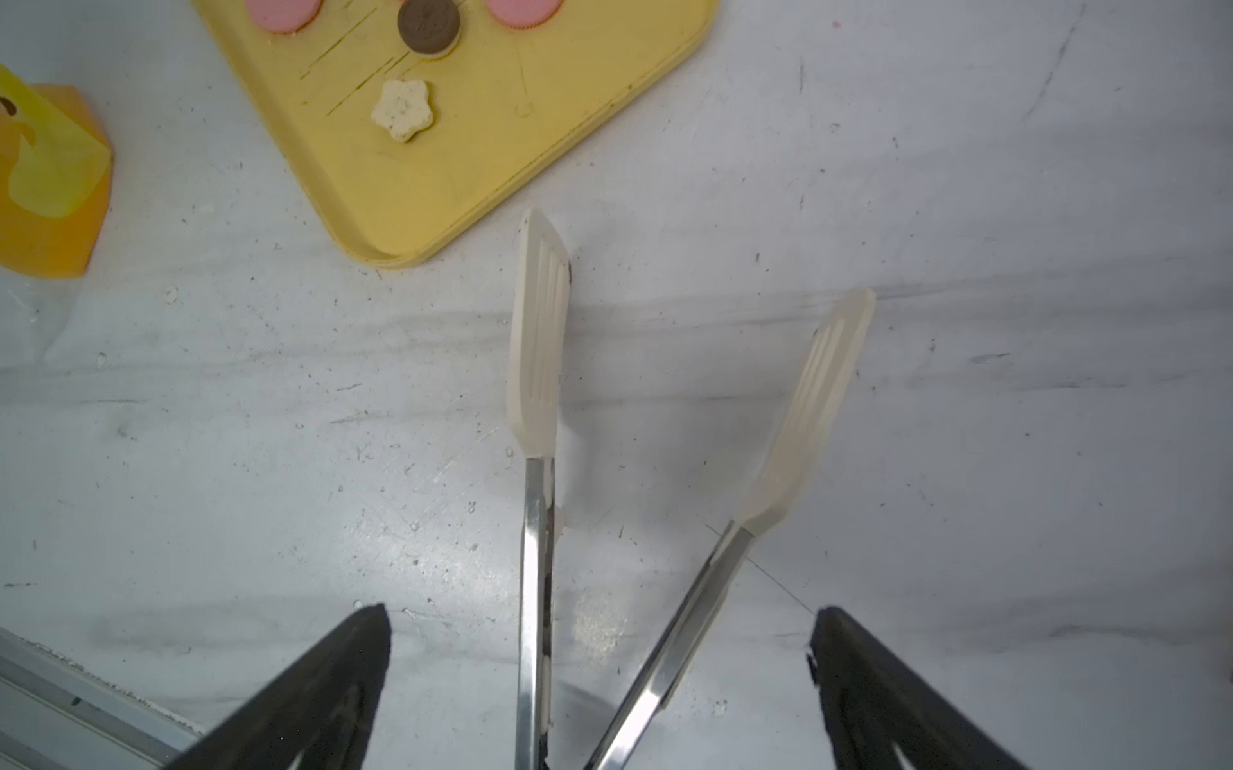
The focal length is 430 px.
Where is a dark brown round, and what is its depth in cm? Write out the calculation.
Pixel: (426, 30)
Edge pixels: (398, 27), (460, 27)
Size in pixels = 460 − 398 = 62 px
Actual size ≈ 3.3 cm
Depth = focal length × actual size / size in pixels = 430 × 3.3 / 62 = 22.9 cm
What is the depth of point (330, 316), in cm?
22.0
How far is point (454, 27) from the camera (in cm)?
22.1
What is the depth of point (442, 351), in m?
0.21
